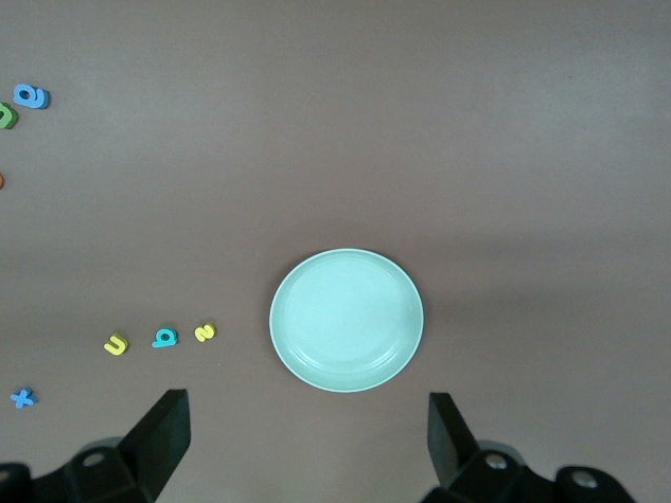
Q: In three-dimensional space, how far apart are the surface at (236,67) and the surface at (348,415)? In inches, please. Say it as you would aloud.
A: nineteen inches
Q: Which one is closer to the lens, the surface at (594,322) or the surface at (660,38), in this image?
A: the surface at (660,38)
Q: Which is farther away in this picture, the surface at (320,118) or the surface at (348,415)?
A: the surface at (348,415)
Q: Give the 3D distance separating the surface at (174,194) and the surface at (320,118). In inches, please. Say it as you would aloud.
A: eight inches
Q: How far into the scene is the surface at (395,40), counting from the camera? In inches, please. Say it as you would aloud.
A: nineteen inches
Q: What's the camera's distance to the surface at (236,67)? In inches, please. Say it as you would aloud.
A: nineteen inches
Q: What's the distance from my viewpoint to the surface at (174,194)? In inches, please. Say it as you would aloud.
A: twenty inches
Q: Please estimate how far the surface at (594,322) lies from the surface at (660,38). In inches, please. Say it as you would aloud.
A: fourteen inches
